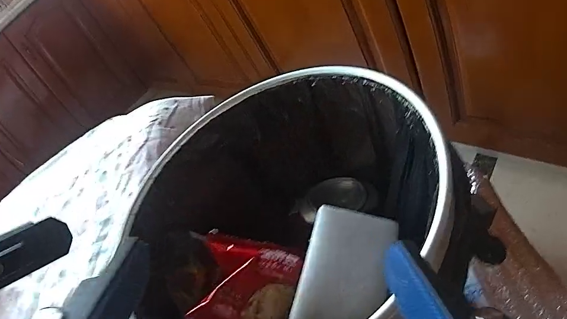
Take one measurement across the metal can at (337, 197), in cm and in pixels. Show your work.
Real span ≈ 6.2 cm
Endpoints: (295, 206), (374, 190)
Span in pixels = √((374 − 295)² + (206 − 190)²) = 81 px
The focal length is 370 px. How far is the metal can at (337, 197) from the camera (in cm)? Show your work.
Depth = focal length × real span / span in pixels = 370 × 6.2 / 81 = 28.3 cm
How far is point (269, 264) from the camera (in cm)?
20.3
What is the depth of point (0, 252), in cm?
9.4
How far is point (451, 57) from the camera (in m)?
0.51
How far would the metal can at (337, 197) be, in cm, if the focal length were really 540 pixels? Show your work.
Depth = focal length × real span / span in pixels = 540 × 6.2 / 81 = 41.3 cm
